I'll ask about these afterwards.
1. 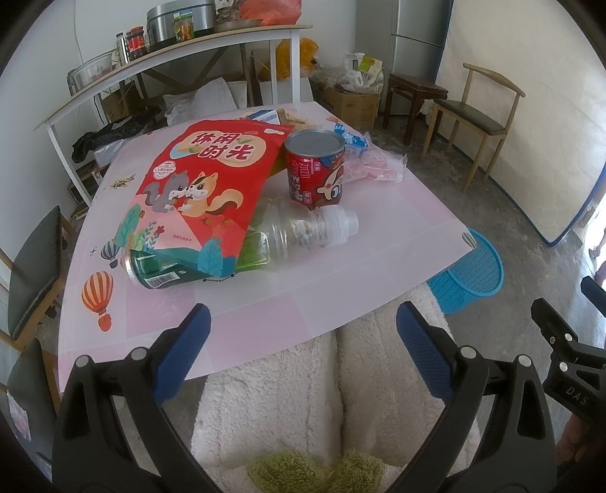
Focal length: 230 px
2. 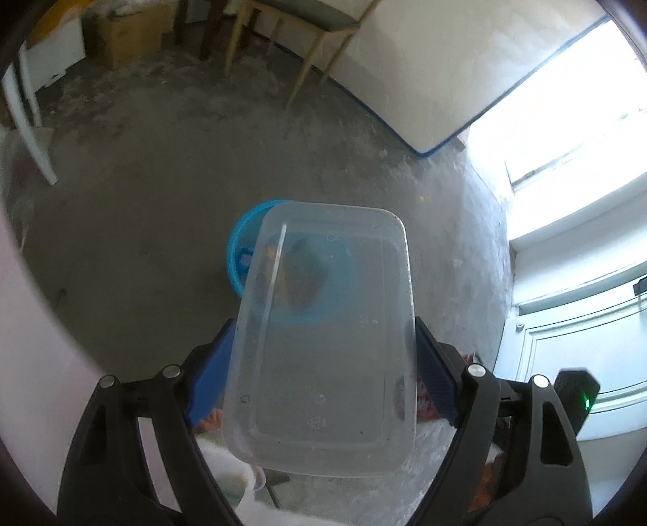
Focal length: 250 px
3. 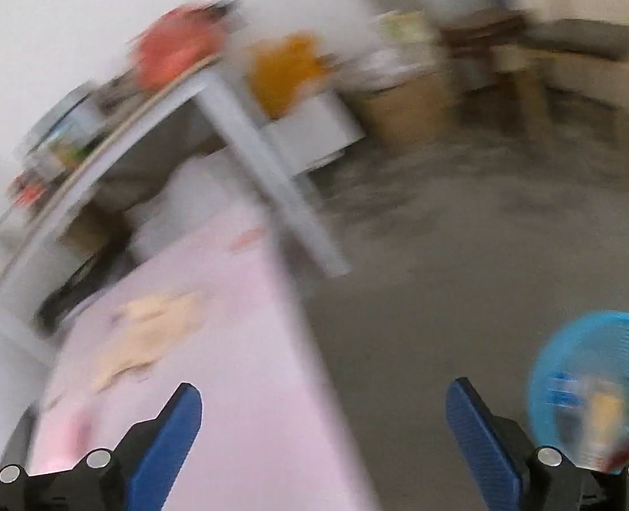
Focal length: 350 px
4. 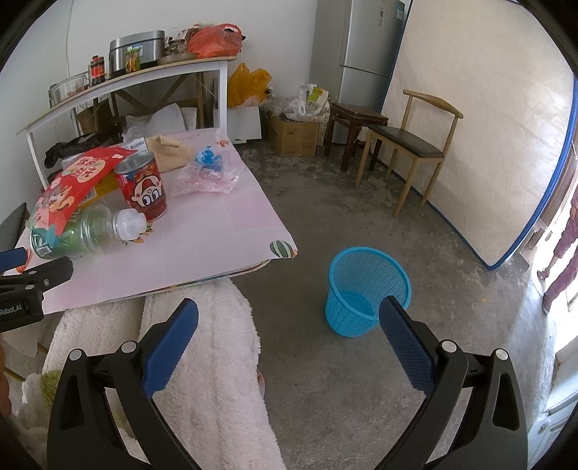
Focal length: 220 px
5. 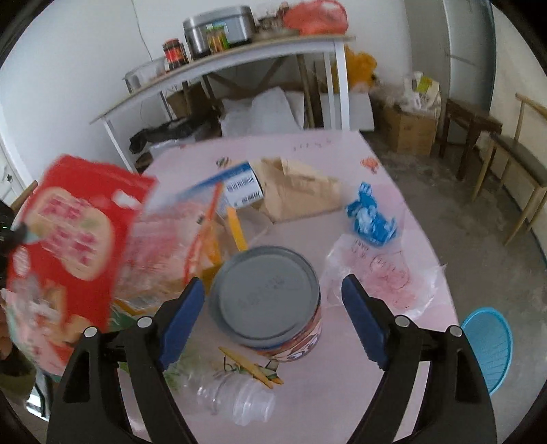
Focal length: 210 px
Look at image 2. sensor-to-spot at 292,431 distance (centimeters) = 8.9
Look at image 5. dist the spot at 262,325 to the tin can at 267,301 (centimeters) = 1.4
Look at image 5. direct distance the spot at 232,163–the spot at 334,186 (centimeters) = 23.5
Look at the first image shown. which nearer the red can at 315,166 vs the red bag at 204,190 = red bag
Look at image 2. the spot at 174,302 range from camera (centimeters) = 51.8
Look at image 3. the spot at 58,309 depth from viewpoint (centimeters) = 106.2
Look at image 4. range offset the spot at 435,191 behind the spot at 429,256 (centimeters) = 26.8
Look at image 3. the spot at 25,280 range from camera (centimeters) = 147.5
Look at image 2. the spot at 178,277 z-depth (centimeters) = 54.2
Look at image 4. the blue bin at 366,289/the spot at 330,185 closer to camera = blue bin at 366,289
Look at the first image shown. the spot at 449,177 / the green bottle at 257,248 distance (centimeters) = 137.3
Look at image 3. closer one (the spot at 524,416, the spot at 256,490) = spot at 256,490
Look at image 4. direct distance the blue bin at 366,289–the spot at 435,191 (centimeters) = 99.3
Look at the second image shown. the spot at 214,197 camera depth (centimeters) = 64.3
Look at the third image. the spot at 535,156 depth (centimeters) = 98.8
